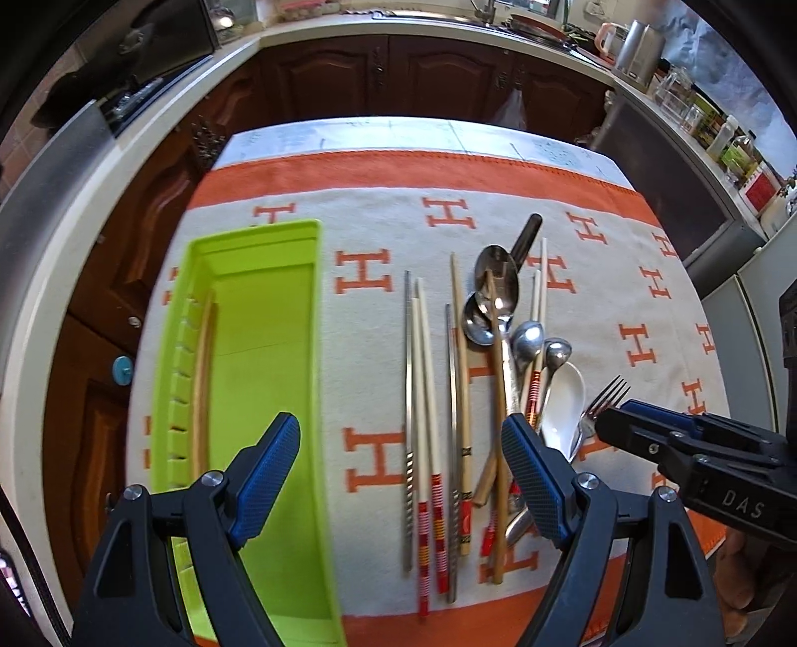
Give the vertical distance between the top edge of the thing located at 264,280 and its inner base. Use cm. ~4.3 centimetres
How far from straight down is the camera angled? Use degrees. ~26°
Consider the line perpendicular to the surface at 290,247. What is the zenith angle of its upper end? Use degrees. ~77°
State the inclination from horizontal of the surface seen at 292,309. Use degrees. ~2°
